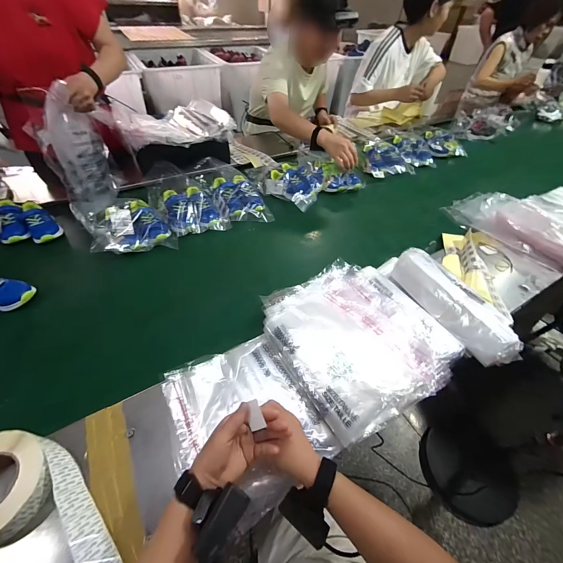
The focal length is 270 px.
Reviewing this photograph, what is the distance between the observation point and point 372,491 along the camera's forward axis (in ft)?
3.22

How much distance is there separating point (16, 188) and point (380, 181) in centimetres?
164.3

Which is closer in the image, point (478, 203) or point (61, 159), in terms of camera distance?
point (61, 159)

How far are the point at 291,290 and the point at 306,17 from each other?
113.3cm

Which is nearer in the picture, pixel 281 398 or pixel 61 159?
pixel 281 398

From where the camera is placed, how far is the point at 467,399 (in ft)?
4.12

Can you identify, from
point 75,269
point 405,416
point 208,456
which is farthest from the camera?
point 405,416

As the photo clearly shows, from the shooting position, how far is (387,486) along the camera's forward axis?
1.02 meters

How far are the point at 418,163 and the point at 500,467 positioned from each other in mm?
1380

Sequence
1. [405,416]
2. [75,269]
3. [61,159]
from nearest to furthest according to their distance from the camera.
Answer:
1. [61,159]
2. [75,269]
3. [405,416]

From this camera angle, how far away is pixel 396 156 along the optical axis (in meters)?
1.15

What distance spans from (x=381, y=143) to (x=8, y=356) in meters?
1.50

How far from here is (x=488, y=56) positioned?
5.969 feet

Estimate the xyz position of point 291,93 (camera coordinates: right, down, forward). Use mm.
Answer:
(43, -847, 1201)

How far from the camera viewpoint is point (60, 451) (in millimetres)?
420

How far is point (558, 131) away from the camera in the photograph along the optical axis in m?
1.68

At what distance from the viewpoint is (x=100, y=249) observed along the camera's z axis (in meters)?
0.70

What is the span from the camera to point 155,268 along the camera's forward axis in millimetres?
1019

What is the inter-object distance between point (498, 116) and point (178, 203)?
6.306 ft

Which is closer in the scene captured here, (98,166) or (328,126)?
(98,166)

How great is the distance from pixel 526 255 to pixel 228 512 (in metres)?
1.01

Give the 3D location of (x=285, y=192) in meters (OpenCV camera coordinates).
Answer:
(0.013, -0.320, 0.962)

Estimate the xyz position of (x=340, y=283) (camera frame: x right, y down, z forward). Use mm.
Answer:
(147, 4, 663)
